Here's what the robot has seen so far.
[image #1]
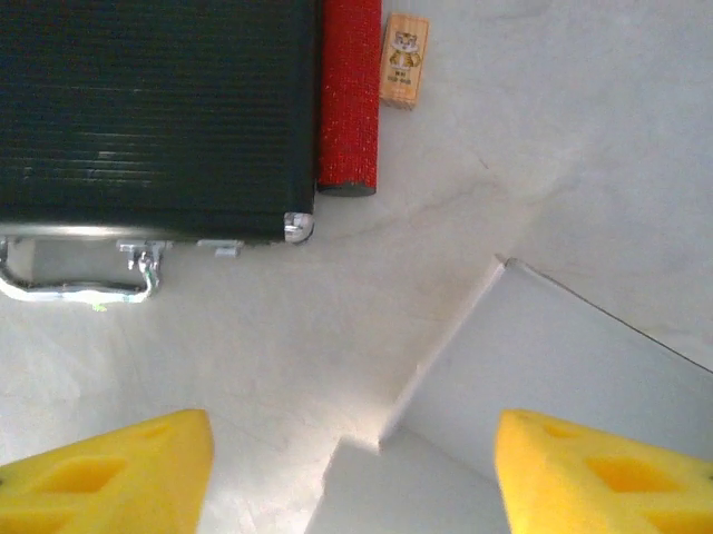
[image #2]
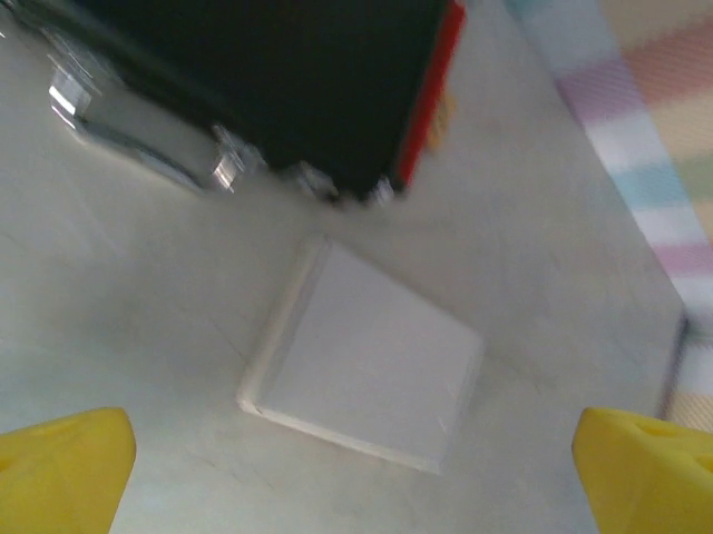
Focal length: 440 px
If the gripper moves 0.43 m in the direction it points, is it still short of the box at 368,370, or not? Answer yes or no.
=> No
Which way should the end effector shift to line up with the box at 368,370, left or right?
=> Right
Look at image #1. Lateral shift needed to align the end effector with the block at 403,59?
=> Right 0.04 m
